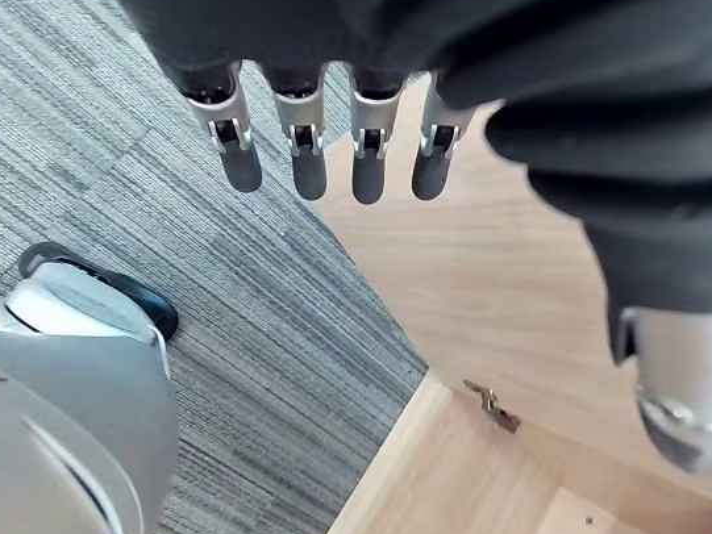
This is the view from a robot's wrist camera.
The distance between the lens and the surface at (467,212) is 33.7 cm.
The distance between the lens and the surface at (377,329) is 69.5 cm.
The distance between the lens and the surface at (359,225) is 51.2 cm.
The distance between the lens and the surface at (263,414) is 60.7 cm.
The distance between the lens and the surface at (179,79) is 9.5 cm.
